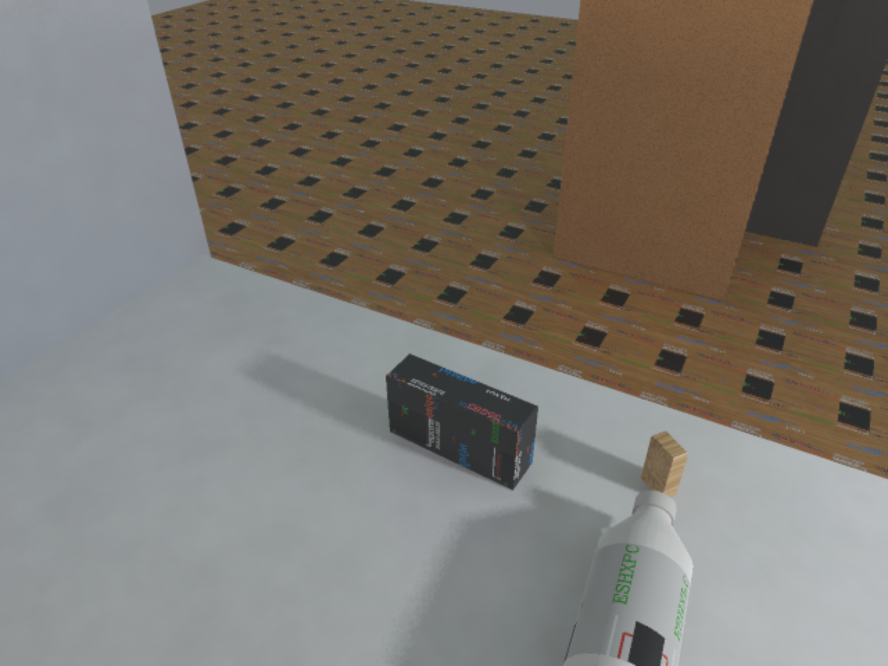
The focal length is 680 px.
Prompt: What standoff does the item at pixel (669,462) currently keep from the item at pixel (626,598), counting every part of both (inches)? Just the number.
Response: 1.3

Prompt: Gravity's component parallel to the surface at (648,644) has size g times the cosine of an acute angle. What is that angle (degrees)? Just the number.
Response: 69

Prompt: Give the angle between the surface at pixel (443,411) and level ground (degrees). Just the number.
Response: 90

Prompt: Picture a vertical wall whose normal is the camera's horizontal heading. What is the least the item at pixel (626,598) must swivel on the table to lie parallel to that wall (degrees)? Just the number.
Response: 67

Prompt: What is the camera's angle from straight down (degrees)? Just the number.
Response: 53

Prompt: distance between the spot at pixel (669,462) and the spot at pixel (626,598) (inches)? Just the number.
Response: 5.6

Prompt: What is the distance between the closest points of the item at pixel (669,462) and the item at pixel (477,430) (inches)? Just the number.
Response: 3.6

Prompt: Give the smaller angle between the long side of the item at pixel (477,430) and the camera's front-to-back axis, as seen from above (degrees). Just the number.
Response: 57

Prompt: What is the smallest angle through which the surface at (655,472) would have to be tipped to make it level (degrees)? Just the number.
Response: 90

